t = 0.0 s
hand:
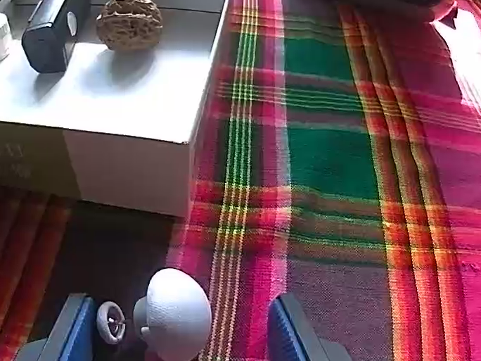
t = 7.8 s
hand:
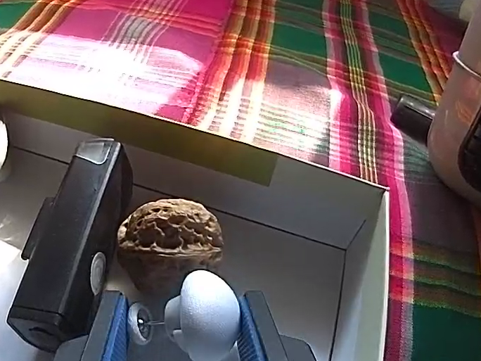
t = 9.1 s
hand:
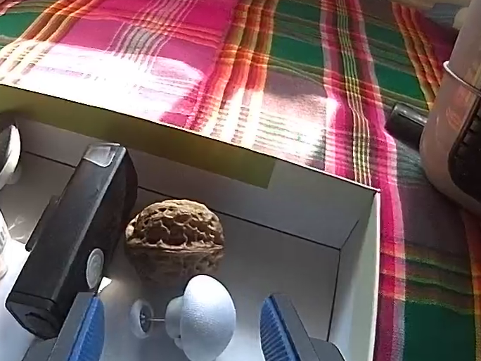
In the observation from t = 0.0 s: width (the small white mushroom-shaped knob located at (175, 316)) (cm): 2
